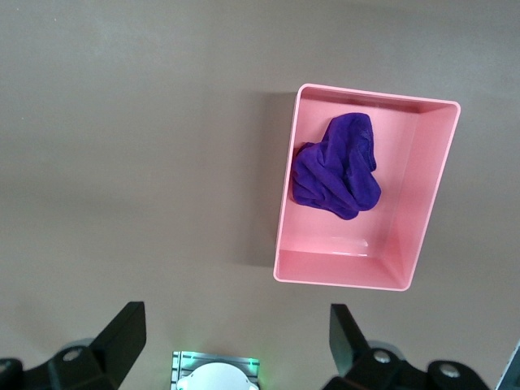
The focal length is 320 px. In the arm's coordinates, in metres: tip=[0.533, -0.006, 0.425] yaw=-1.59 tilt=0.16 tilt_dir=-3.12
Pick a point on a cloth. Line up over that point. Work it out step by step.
Cloth: at (338, 167)
Where the gripper would land: (251, 164)
Error right in the image ≈ 0.151 m
Error up in the image ≈ -0.002 m
Image right, in the arm's axes = (cos(yaw), sin(yaw)) = (cos(-1.59), sin(-1.59)) = (-0.019, -1.000)
Image up, in the arm's axes = (-sin(yaw), cos(yaw)) = (1.000, -0.019)
Move = error right × image right + error up × image up = 0.151 × (-0.019, -1.000) + (-0.002) × (1.000, -0.019) = (-0.005, -0.151) m
Target = tip + move = (0.533, -0.006) + (-0.005, -0.151) = (0.528, -0.157) m
Length of the move = √((-0.005)² + (-0.151)²) = 0.151 m
Lined up before moving (within 0.02 m)? 0.151 ≥ 0.02, so no
